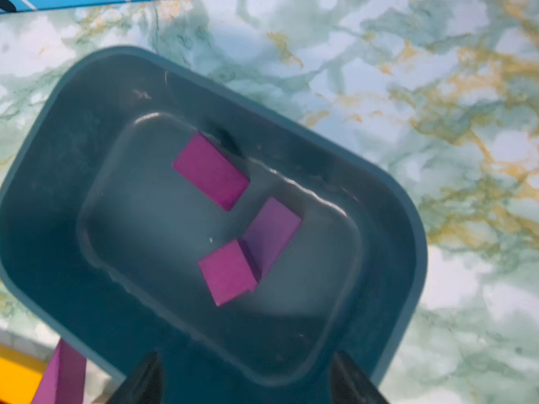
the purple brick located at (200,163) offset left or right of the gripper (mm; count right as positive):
-28
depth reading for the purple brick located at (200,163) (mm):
193
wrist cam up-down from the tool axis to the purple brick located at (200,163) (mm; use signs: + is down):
-30
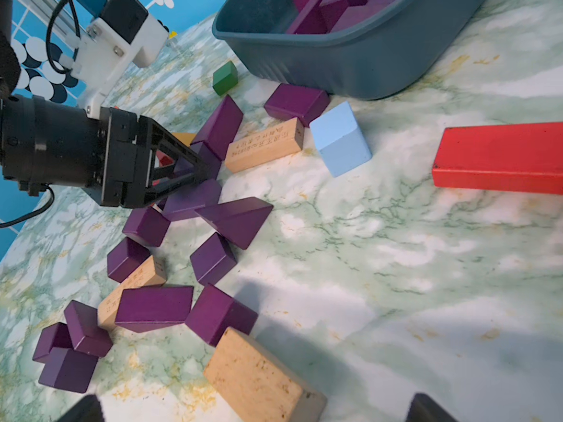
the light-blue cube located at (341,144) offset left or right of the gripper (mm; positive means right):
61
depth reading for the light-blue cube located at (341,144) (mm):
212
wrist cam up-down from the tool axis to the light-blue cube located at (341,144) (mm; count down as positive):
-40
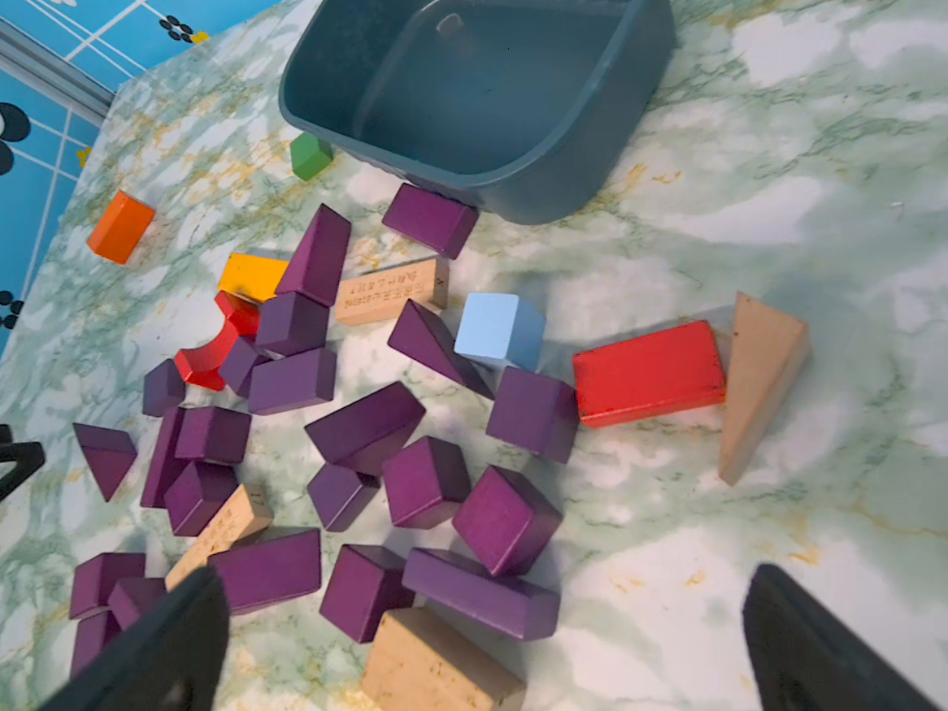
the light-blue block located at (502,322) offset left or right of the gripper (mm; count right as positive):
13
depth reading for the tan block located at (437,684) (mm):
209
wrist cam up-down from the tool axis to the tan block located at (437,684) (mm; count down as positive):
134
